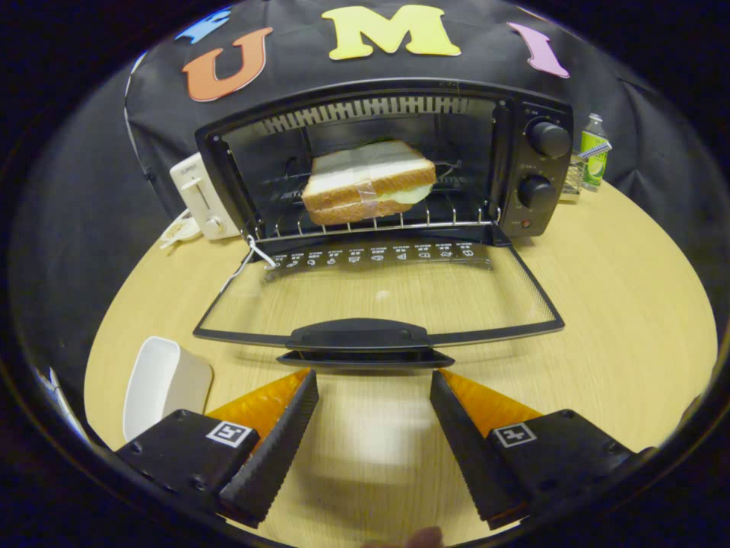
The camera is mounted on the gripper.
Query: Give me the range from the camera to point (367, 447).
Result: roughly 11.6 centimeters
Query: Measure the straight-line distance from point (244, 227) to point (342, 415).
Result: roughly 21.8 centimeters
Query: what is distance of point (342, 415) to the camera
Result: roughly 13.7 centimeters
